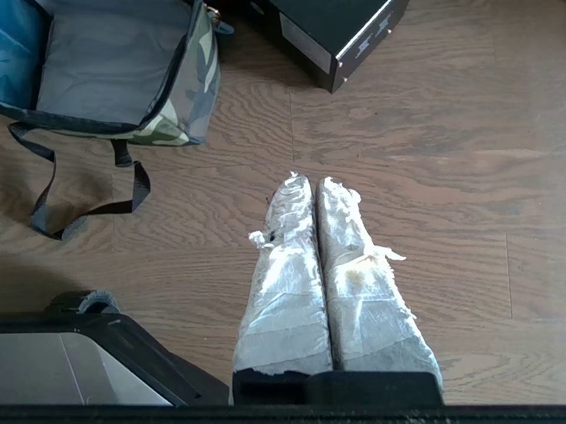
Input: Tell me the distance between the camera and the spot at (187, 112). [cm]
Output: About 53.0 centimeters.
Input: What depth would a depth sensor at the camera report for the spot at (391, 93) (cm)?
Output: About 59.5 centimeters.
Input: For the log: distance between the spot at (85, 251) and the spot at (3, 394) (cm)?
Output: About 28.2 centimeters.
Input: What's the distance to the spot at (3, 394) from the camera position (cm)?
Output: About 36.4 centimeters.
Input: How far is the spot at (79, 162) away from the spot at (172, 321) (cm)?
Output: About 30.3 centimeters.
Input: I need the actual distance from the spot at (187, 112) to the spot at (391, 93), not the on-screen one. [cm]
Output: About 31.2 centimeters.
